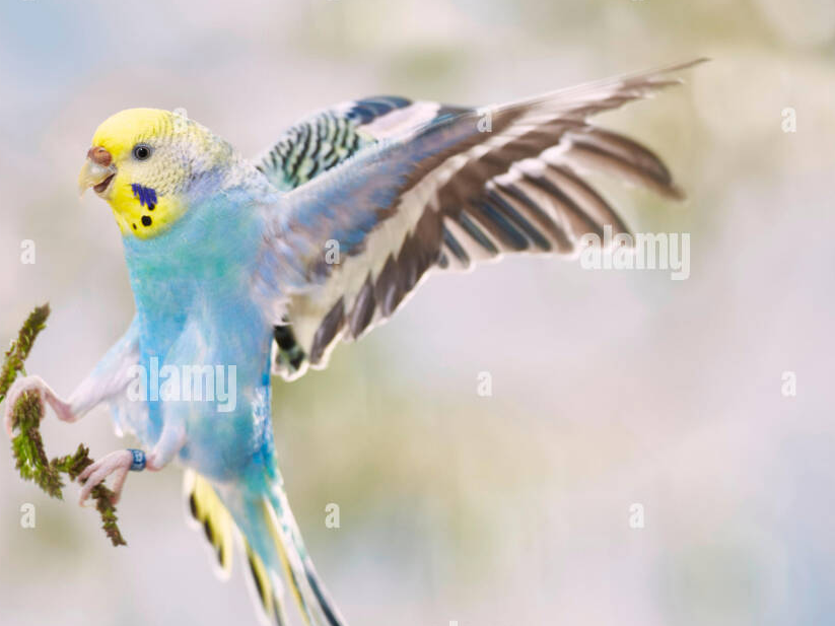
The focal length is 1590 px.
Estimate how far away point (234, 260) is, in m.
0.46
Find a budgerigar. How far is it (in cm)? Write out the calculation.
Location: (314, 284)
Edges: (81, 495), (683, 68)
Size in the image = sqrt((683 - 81)^2 + (495 - 68)^2) = 738 px
Physical size ≈ 21.2 cm
Distance from the camera = focal length * physical size / size in the image = 1590 * 21.2 / 738 = 45.7 cm
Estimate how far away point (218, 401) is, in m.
0.46
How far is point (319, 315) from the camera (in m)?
0.48
